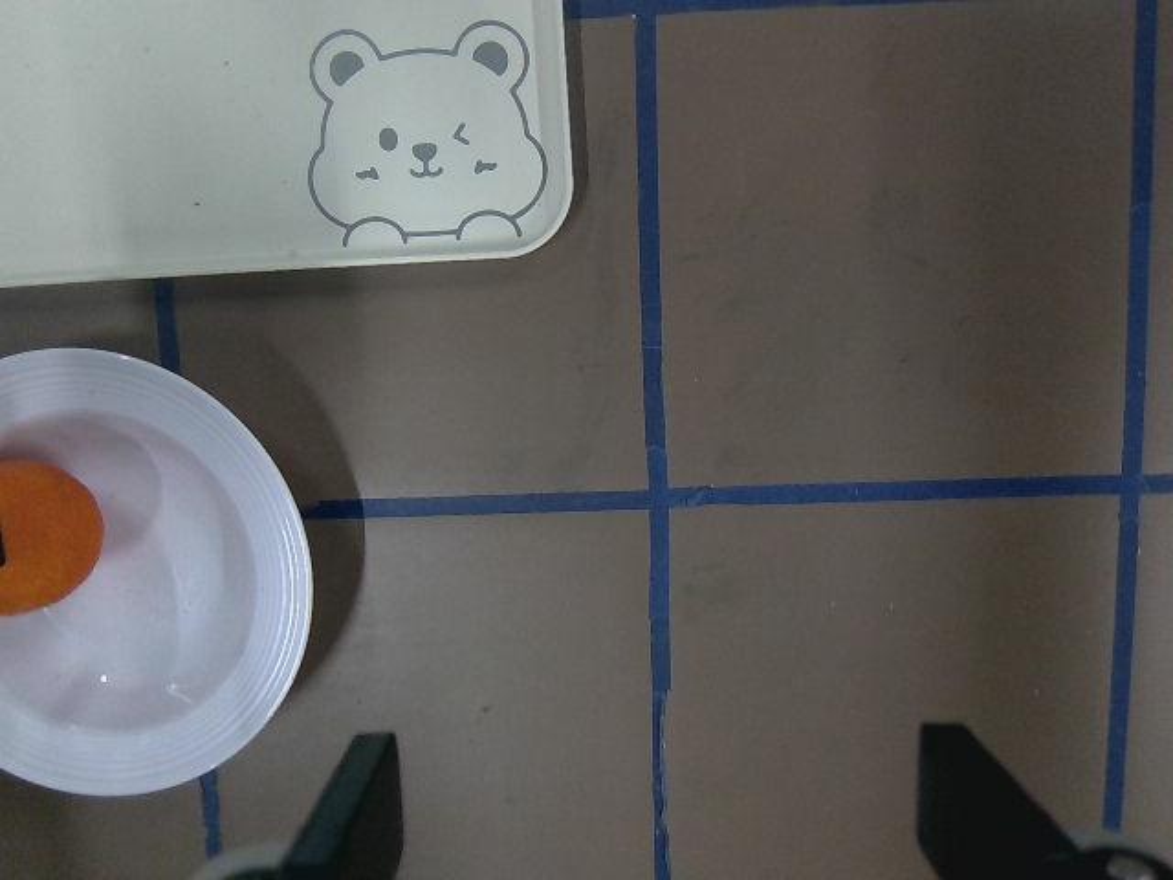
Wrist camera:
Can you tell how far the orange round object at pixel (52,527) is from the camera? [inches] Approx. 14.8 inches.
